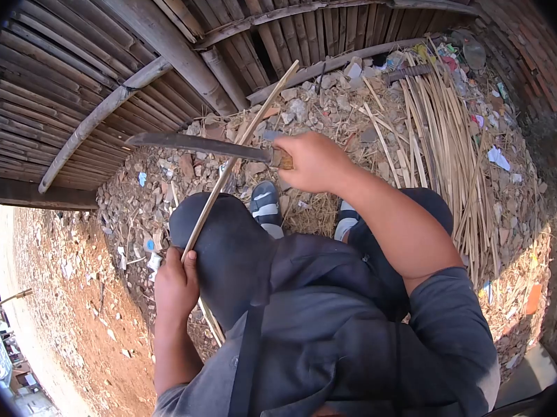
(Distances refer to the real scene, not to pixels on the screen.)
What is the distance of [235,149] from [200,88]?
44.0 centimetres

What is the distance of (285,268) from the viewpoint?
32.5 centimetres

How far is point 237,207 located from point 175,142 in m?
0.188

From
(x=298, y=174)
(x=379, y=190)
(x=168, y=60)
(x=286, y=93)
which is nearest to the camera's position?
(x=379, y=190)

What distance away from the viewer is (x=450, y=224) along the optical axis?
0.322 meters

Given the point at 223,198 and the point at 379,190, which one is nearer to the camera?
the point at 379,190

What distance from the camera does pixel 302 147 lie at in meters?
0.291

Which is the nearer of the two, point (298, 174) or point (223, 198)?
point (298, 174)

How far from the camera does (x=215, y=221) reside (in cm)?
38.0

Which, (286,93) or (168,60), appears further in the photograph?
(286,93)

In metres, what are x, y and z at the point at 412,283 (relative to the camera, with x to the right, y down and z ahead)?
(0.222, 0.126, 0.289)

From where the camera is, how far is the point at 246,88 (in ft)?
2.325

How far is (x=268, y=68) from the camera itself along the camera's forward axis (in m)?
0.656

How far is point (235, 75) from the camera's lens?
24.63 inches

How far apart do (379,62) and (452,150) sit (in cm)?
49.7

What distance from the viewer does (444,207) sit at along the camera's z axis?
31.9 centimetres

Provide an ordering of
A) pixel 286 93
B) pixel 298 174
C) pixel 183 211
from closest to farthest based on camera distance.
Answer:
pixel 298 174, pixel 183 211, pixel 286 93

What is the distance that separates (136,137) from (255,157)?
179 mm

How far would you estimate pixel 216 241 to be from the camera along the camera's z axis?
1.223 ft

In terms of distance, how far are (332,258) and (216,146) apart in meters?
0.258

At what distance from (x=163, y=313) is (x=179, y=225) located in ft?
0.543

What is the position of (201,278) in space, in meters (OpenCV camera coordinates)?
(-0.154, 0.140, 0.392)

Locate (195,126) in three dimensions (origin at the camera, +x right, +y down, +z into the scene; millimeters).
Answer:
(-344, -337, 790)
